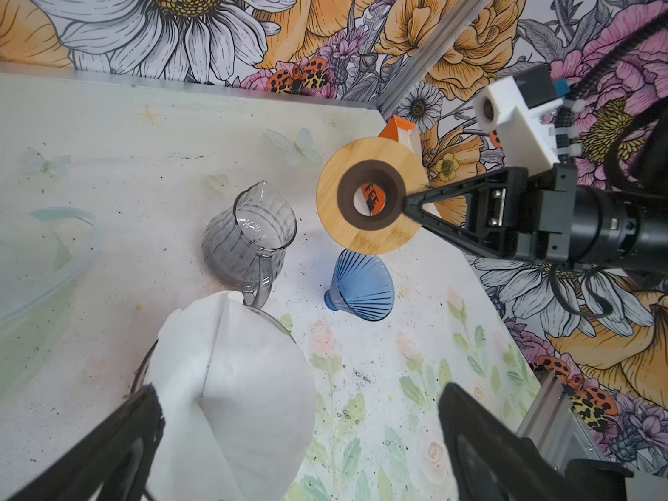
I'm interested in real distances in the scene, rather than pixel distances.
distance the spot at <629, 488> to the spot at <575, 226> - 330 millimeters
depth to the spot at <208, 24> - 412 millimeters
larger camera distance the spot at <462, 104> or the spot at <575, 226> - The spot at <462, 104>
